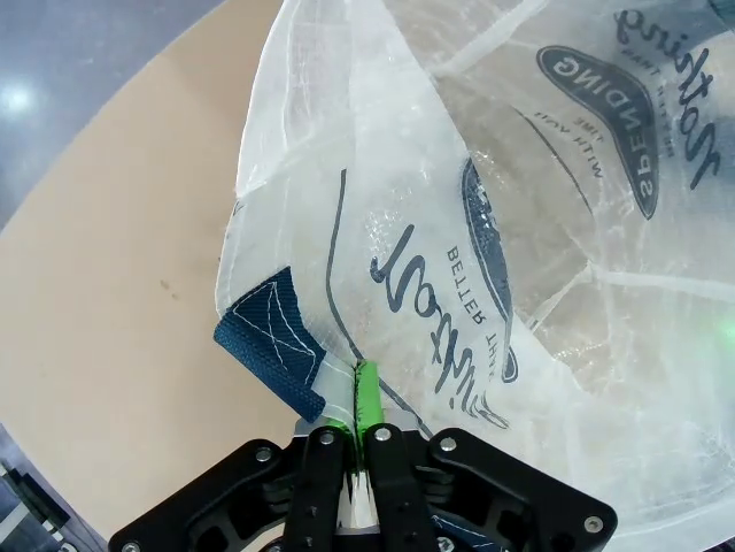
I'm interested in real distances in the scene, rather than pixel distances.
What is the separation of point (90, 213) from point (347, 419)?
0.330 m

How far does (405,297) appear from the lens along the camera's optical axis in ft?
0.615

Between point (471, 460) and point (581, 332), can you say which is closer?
point (471, 460)

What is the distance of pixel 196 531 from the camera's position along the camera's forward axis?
0.076 metres

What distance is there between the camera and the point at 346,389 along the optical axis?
0.460 feet

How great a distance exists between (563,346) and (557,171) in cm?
14.4

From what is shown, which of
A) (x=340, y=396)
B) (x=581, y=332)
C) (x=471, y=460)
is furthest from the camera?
(x=581, y=332)

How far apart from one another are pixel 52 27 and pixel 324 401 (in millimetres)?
1777

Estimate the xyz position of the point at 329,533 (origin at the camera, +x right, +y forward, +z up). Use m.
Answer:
(-0.007, 0.073, -0.051)

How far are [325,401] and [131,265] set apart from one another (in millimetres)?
283

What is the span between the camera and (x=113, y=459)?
0.355m

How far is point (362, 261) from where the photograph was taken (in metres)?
0.171

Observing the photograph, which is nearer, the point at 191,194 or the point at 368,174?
the point at 368,174

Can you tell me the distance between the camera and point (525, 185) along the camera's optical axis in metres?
0.315

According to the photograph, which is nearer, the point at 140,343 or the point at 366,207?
the point at 366,207

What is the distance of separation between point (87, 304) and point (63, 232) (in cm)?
7.2

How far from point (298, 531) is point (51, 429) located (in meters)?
0.448

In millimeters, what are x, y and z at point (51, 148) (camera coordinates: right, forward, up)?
(-1098, 1102, 460)

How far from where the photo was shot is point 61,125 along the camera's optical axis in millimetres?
1094

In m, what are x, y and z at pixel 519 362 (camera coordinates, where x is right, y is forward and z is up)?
(0.105, 0.270, -0.056)

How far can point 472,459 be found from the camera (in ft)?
0.310

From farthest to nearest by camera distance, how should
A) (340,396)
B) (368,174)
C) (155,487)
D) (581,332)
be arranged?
(155,487)
(581,332)
(368,174)
(340,396)

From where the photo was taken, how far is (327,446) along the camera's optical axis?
0.102 m
